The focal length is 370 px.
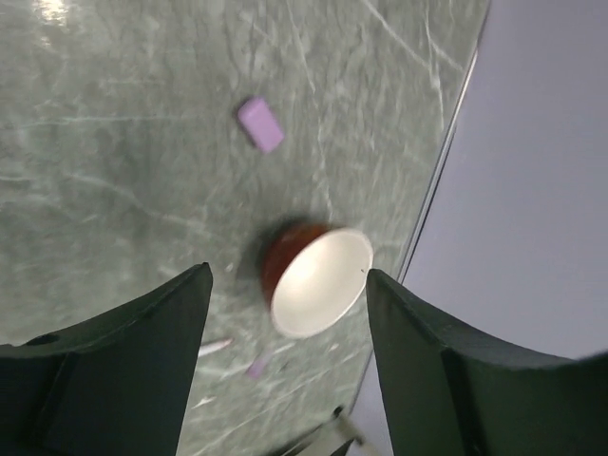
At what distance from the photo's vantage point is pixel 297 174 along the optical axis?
34.9 centimetres

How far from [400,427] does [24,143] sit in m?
0.244

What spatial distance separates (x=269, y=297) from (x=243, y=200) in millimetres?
88

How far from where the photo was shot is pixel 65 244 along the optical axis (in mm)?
253

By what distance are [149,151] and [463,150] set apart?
383 millimetres

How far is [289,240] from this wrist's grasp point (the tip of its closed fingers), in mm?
183

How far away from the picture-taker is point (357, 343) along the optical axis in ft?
1.877

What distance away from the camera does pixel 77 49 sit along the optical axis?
0.209 m

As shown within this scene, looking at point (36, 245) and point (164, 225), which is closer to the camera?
point (36, 245)

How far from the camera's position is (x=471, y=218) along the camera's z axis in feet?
1.574

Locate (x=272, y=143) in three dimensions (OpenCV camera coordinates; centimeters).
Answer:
(-2.4, -6.9, 29.6)

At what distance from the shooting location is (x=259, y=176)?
32.4cm

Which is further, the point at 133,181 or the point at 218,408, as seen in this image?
the point at 218,408

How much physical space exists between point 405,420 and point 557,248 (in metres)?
0.402

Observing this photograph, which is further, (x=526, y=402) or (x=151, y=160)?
(x=151, y=160)

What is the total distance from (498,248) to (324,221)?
227mm

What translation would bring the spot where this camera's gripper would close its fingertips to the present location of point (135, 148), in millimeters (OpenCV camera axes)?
(-108, -73, 103)

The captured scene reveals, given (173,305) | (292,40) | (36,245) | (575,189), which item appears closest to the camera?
(173,305)

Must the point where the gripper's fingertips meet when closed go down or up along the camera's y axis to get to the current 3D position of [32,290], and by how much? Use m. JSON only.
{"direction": "down", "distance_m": 0.023}

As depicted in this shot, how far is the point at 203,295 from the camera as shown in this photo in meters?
0.139

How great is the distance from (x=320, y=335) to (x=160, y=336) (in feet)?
1.388

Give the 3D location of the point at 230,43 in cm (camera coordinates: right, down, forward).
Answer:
(-5.0, -13.1, 25.8)

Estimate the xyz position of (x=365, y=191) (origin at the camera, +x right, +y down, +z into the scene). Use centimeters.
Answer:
(7.0, -4.4, 41.8)

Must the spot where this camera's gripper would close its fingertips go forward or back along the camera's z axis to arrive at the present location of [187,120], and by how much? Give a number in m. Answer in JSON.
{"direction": "forward", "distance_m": 0.115}

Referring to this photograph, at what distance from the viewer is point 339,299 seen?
0.390m

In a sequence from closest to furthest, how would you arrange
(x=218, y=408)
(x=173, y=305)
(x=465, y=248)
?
(x=173, y=305) < (x=218, y=408) < (x=465, y=248)

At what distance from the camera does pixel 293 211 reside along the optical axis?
366 millimetres
